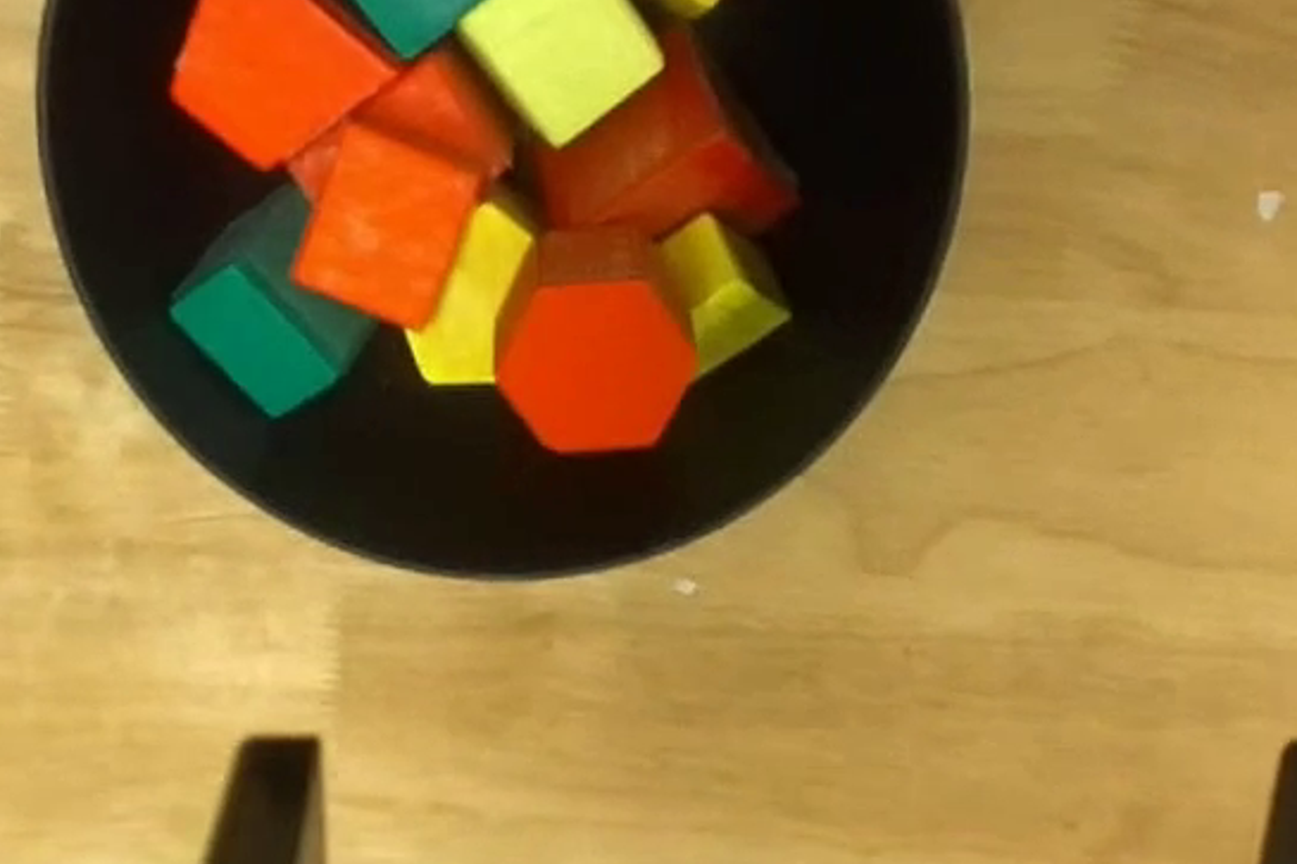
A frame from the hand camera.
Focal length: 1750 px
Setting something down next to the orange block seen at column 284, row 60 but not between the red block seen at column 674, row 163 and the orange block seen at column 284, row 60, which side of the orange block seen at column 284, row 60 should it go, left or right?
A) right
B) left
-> B) left
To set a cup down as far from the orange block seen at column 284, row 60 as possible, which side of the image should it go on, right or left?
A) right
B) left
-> A) right
